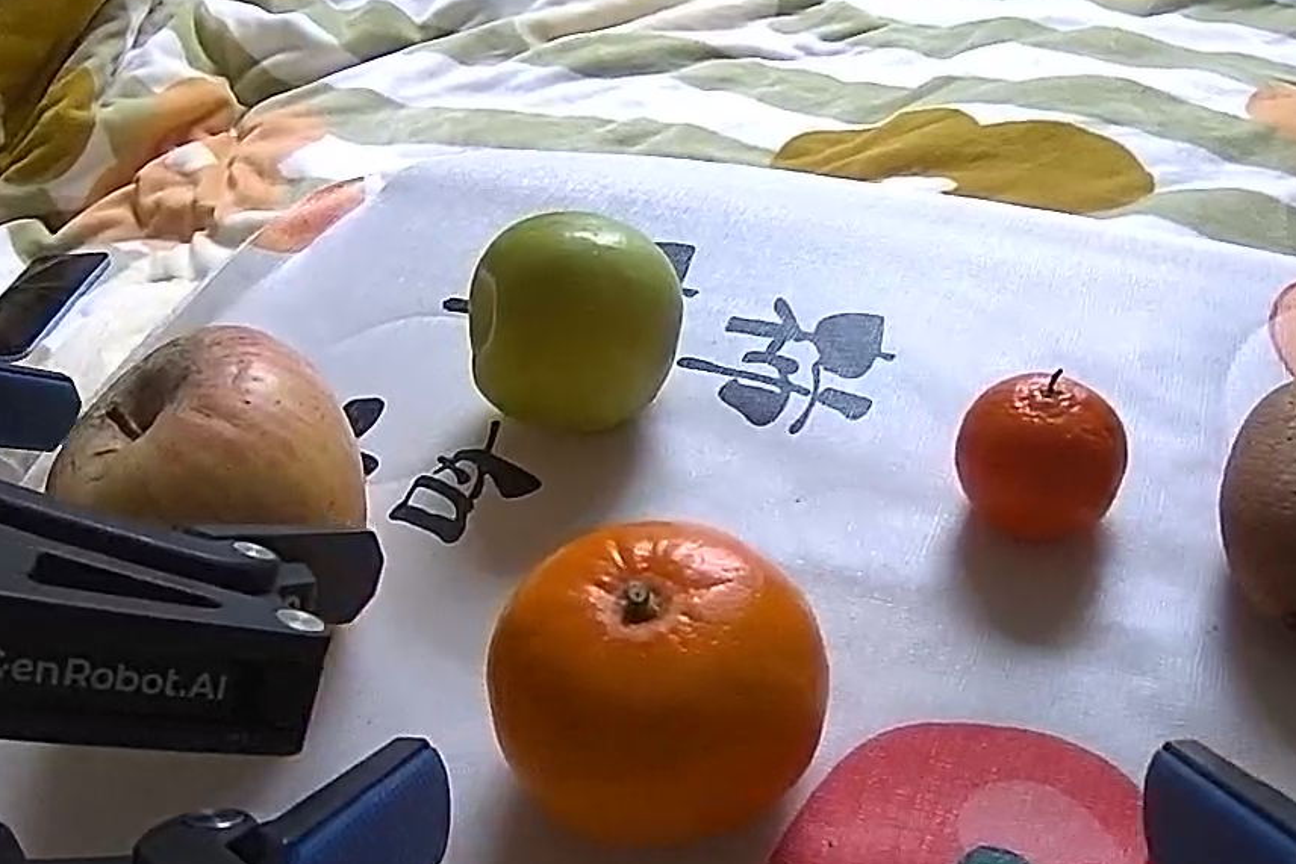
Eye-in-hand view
With the green fruit near (574, 301) as reference, camera depth of the big round orange near (659, 671): closer.
Looking at the image, the green fruit near (574, 301) is positioned relative to the big round orange near (659, 671) in this vertical direction: up.
